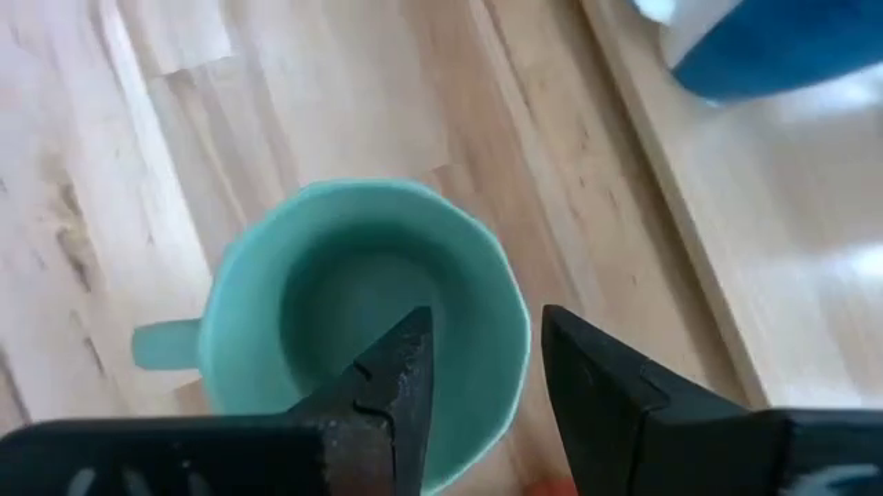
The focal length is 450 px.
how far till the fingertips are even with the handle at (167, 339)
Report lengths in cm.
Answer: ~1.6 centimetres
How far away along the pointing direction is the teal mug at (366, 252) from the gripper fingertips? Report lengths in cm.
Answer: ~4.5 centimetres
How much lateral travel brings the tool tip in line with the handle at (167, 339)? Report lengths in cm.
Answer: 9.3 centimetres left
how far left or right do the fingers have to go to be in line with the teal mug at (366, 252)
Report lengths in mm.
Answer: 39 millimetres left
